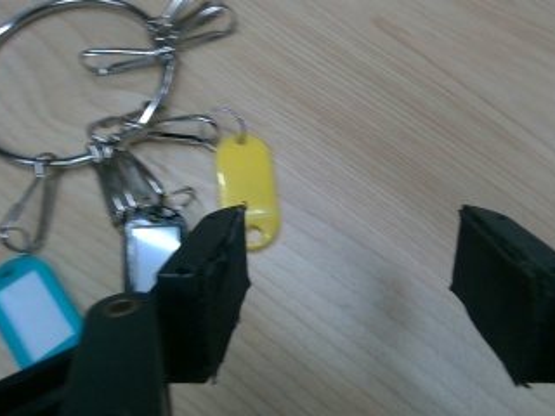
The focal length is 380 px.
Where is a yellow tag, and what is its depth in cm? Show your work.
Location: (245, 177)
Edges: (221, 196), (274, 188)
Span in the image = √((274 − 221)² + (196 − 188)²) = 54 px
Real span ≈ 2.1 cm
Distance from the camera = focal length × real span / span in the image = 380 × 2.1 / 54 = 14.8 cm
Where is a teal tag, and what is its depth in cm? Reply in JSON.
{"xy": [35, 316], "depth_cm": 12.3}
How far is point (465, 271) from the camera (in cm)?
9.2
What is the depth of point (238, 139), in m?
0.153
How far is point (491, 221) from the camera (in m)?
0.087
